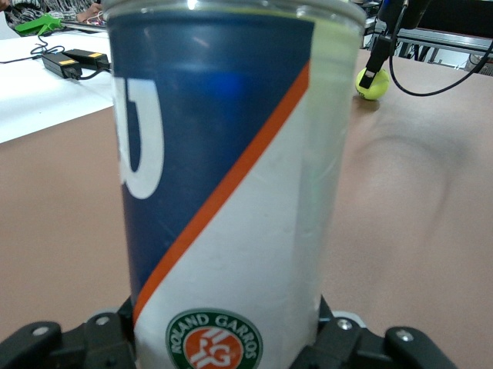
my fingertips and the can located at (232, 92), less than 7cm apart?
No.
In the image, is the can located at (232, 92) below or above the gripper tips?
Above.
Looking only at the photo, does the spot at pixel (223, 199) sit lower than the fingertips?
No.
